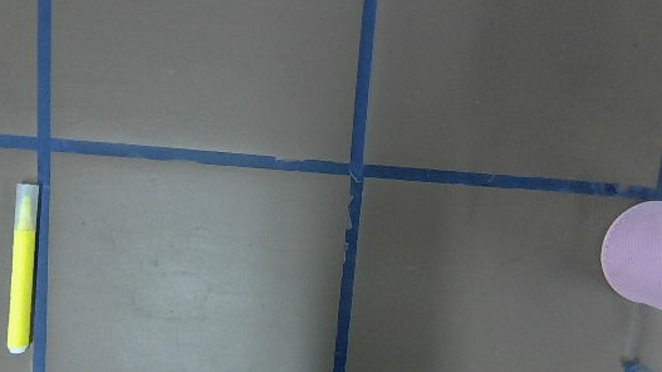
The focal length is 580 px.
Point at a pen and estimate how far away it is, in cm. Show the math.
Position in the image: (19, 329)
Endpoints: (18, 352), (27, 185)
Apparent span = √((27 - 18)² + (352 - 185)²) = 167 px
Actual span ≈ 13.3 cm
Distance from the camera = focal length × actual span / apparent span = 580 × 13.3 / 167 = 46.2 cm
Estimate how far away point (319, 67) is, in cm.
44.1
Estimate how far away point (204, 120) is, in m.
0.446
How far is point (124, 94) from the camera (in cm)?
44.1
